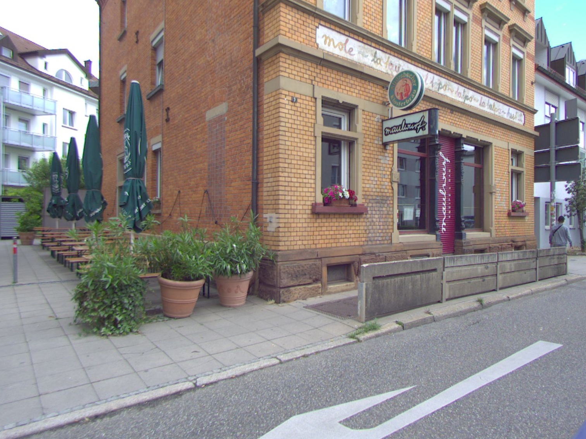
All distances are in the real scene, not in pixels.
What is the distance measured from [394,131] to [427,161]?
6.75 ft

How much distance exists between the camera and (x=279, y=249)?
22.0 ft

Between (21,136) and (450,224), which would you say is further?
(21,136)

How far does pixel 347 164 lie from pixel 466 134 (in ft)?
14.9

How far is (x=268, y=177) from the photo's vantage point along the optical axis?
702 cm

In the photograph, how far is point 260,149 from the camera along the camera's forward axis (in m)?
7.19

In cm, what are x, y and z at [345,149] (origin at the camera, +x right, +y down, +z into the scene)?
(111, -141, 798)

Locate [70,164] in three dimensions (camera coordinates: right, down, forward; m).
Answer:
(-7.06, -1.70, 12.41)

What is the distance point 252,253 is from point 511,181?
9.73 m

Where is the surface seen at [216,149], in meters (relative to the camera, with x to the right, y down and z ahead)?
(-1.74, -1.53, 8.71)

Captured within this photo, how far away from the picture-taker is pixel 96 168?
9.68 meters

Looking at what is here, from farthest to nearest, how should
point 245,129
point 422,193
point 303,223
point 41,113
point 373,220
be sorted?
point 41,113 → point 422,193 → point 373,220 → point 245,129 → point 303,223

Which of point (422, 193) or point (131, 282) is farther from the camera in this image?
point (422, 193)

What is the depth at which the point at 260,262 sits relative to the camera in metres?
7.09

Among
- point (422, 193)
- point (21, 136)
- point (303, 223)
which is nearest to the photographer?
point (303, 223)

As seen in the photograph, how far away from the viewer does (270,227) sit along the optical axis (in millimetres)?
6961

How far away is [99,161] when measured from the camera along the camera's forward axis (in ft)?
31.9

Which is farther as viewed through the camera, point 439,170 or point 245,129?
point 439,170

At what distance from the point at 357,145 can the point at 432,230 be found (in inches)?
134

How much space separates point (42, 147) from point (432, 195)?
3462cm

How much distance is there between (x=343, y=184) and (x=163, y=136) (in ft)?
21.2

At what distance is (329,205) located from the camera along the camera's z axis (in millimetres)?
7231

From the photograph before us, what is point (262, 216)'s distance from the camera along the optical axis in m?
7.17
